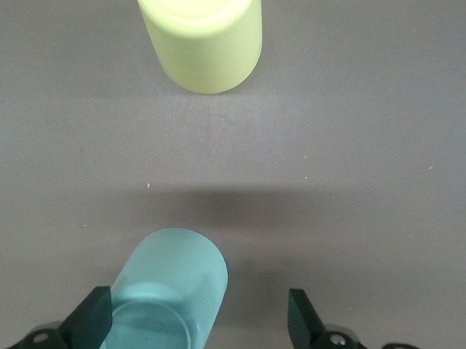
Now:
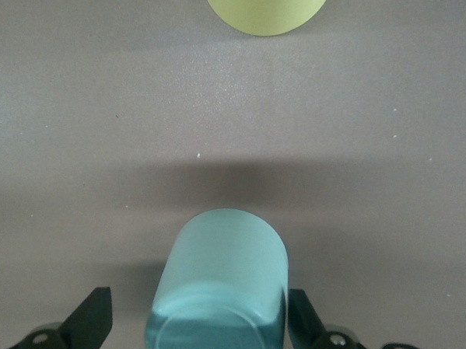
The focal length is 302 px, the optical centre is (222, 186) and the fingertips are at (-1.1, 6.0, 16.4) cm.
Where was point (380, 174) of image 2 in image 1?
[295, 206]
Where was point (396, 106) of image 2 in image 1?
[306, 154]
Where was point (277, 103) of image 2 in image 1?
[213, 146]
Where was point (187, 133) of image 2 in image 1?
[139, 166]
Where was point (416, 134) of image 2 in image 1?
[322, 176]
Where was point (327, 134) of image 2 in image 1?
[253, 173]
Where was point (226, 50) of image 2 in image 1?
[174, 103]
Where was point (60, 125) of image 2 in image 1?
[31, 154]
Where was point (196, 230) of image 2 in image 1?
[148, 244]
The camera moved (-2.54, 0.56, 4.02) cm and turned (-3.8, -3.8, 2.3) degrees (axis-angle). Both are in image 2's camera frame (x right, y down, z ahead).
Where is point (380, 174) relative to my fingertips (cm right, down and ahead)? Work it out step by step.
Match in image 1: (295, 206)
Lens distortion: small
Without the rotation = (295, 206) rotated by (3.8, 3.8, -2.3) degrees = (317, 183)
Shift in x = 317 - 380 = -63 px
Pixels from centre = 317 - 222 = 95 px
Depth = (focal length * move right - pixels from centre * move ahead) / shift = (302 * (-2.54) - 95 * 4.02) / (-63) = (-767.08 - 381.9) / (-63) = -1148.98 / (-63) = 18.2 cm
Right of the camera = (x - centre x) * depth / focal length = (380 - 222) * 18.2 / 302 = 9.5 cm
Down from the camera = (y - centre y) * depth / focal length = (174 - 186) * 18.2 / 302 = -0.7 cm
From the fingertips = (right, down, depth) - fingertips = (9.5, -0.7, 18.2) - (-1.1, 6.0, 16.4) = (10.6, -6.7, 1.8) cm
Is that point where the fingertips would close? no
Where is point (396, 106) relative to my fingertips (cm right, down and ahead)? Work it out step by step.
Match in image 1: (306, 154)
Lens distortion: small
Without the rotation = (306, 154) rotated by (3.8, 3.8, -2.3) degrees = (327, 129)
Shift in x = 327 - 396 = -69 px
Pixels from centre = 327 - 222 = 105 px
Depth = (focal length * move right - pixels from centre * move ahead) / shift = (302 * (-2.54) - 105 * 4.02) / (-69) = (-767.08 - 422.1) / (-69) = -1189.18 / (-69) = 17.2 cm
Right of the camera = (x - centre x) * depth / focal length = (396 - 222) * 17.2 / 302 = 9.9 cm
Down from the camera = (y - centre y) * depth / focal length = (106 - 186) * 17.2 / 302 = -4.6 cm
From the fingertips = (right, down, depth) - fingertips = (9.9, -4.6, 17.2) - (-1.1, 6.0, 16.4) = (11.0, -10.6, 0.8) cm
Is that point where the fingertips would close? no
